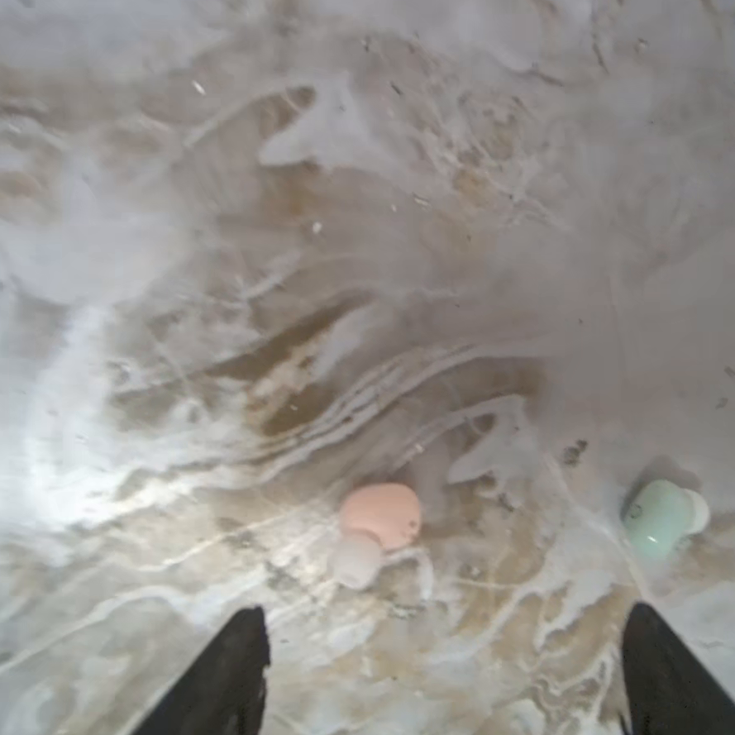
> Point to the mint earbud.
(x=662, y=516)
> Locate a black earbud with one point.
I can't find the black earbud in this picture.
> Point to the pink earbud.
(x=379, y=512)
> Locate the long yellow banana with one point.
No long yellow banana in view, so I can't say.
